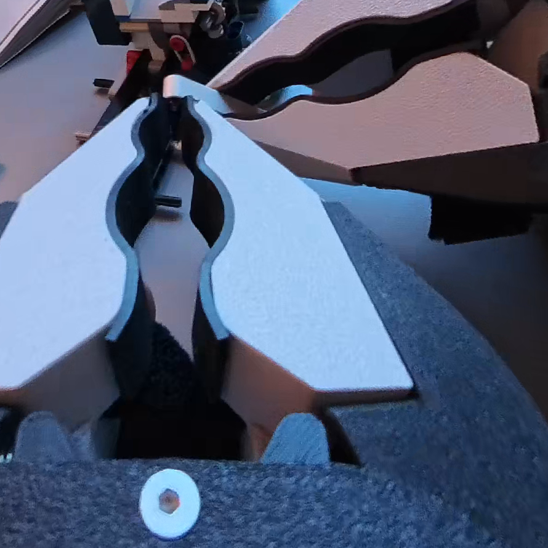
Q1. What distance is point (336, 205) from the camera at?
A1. Roughly 100 millimetres from the viewpoint.

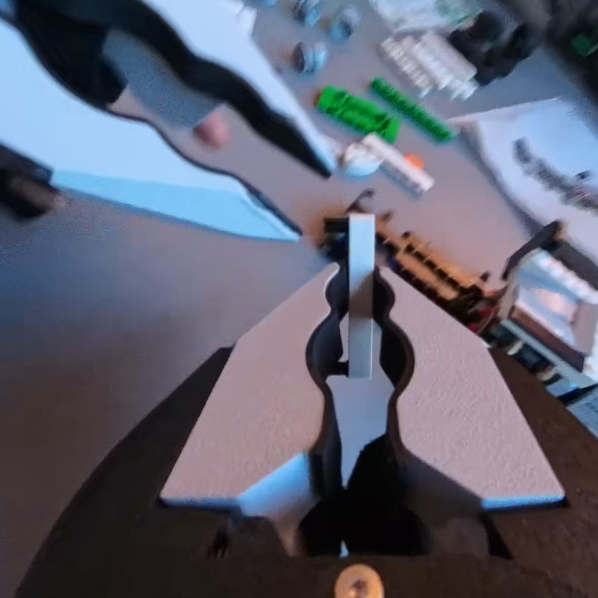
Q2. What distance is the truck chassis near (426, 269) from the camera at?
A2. Roughly 213 millimetres from the viewpoint.

